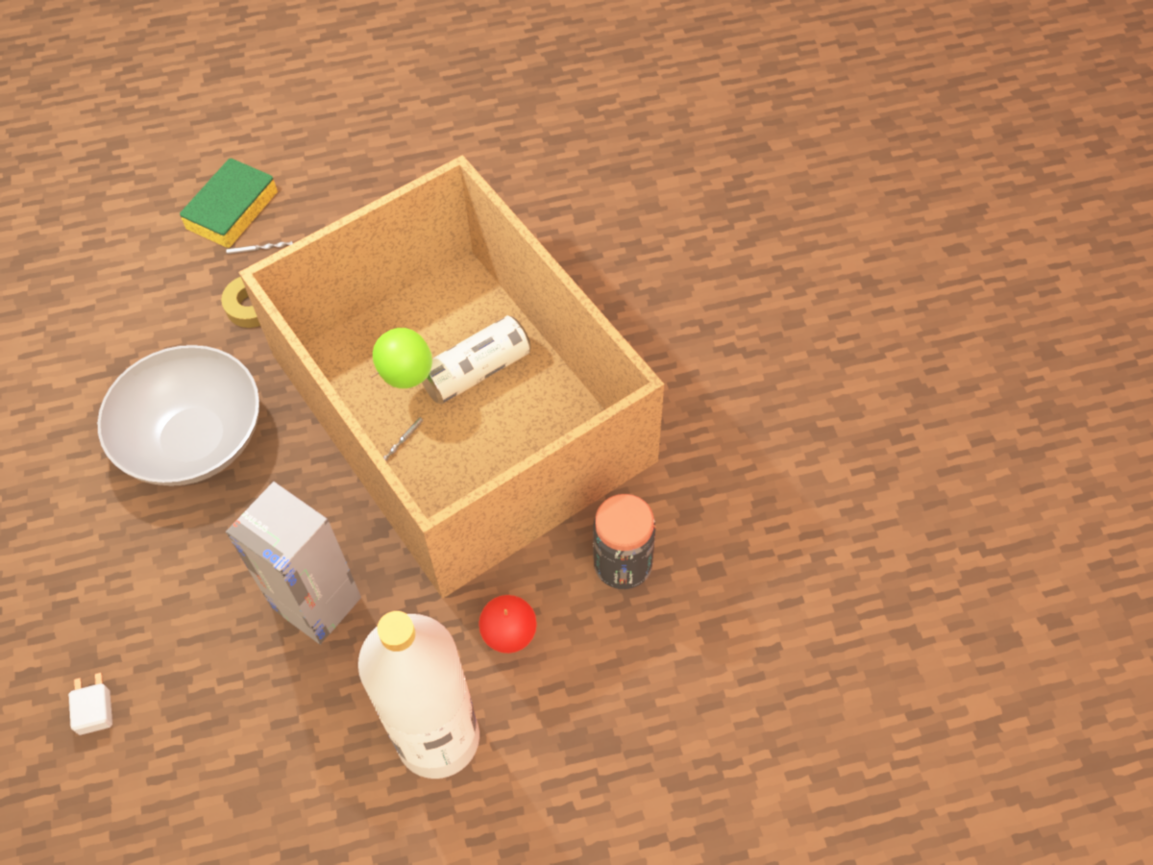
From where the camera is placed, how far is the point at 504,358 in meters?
1.496

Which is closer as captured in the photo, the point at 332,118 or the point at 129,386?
the point at 129,386

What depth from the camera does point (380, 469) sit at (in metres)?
1.272

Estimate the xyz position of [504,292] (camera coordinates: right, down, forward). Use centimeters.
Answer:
(-9.2, -17.9, 158.9)

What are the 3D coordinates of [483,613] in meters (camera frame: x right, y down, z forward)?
(-0.099, 0.193, 1.323)

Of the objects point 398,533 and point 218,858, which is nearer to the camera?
point 218,858

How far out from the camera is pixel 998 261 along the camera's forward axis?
1.604 meters

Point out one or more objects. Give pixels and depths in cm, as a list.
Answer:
- bowl (179, 415): 150.4 cm
- box (295, 561): 120.2 cm

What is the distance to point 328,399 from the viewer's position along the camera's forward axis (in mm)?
1322

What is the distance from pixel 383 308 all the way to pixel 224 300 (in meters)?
0.201

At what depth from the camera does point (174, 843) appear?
1253 mm

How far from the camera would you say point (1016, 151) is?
1.699 meters

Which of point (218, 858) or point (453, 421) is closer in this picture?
point (218, 858)

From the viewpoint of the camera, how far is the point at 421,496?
1444mm

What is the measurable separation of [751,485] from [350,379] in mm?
506

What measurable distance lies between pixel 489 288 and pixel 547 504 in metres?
0.358

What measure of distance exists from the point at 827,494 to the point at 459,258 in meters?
0.563

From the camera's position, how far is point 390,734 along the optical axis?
1.189m
